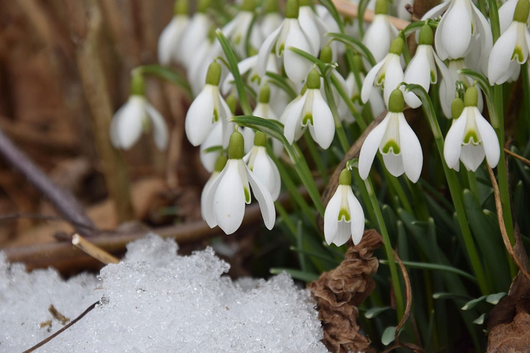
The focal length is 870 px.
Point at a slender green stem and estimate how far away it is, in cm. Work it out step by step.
Position in the image: (386, 249)
Endpoints: (368, 178), (402, 316)
Span in pixels = √((402 - 368)² + (316 - 178)²) = 142 px
Real span ≈ 4.4 cm
Depth = focal length · real span / span in pixels = 870 · 4.4 / 142 = 27.0 cm
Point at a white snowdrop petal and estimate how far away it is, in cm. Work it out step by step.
Position in the image: (229, 198)
Endpoints: (227, 233), (232, 159)
Span in pixels = √((232 - 227)² + (233 - 159)²) = 74 px
Real span ≈ 2.2 cm
Depth = focal length · real span / span in pixels = 870 · 2.2 / 74 = 25.9 cm
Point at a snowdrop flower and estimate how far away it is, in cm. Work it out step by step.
Position in the image: (236, 192)
Endpoints: (233, 232), (238, 132)
Span in pixels = √((238 - 233)² + (232 - 132)²) = 100 px
Real span ≈ 3.0 cm
Depth = focal length · real span / span in pixels = 870 · 3.0 / 100 = 26.1 cm
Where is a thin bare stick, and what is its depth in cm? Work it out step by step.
Position in the image: (93, 250)
Endpoints: (71, 237), (116, 263)
Span in pixels = √((116 - 71)² + (263 - 237)²) = 52 px
Real span ≈ 1.8 cm
Depth = focal length · real span / span in pixels = 870 · 1.8 / 52 = 30.1 cm
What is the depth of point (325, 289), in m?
0.287
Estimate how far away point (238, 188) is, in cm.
25.6
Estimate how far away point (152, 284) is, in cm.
29.0
